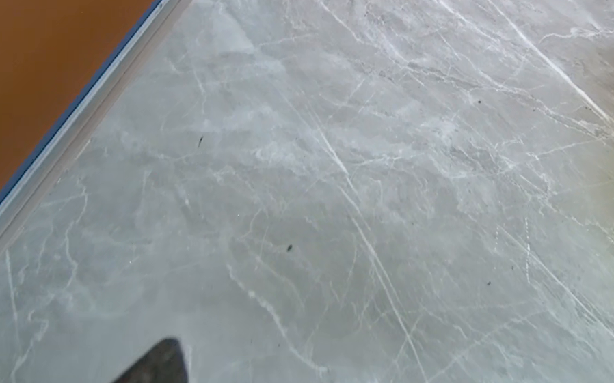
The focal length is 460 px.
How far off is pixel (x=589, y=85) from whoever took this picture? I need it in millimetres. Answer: 329 mm
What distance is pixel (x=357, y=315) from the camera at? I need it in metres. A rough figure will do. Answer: 0.28 m
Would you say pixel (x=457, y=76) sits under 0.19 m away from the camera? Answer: no
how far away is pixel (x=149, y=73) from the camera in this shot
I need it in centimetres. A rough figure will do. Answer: 40 cm
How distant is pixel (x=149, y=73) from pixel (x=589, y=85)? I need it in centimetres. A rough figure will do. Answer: 36 cm
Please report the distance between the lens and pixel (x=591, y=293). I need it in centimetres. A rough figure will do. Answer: 26 cm
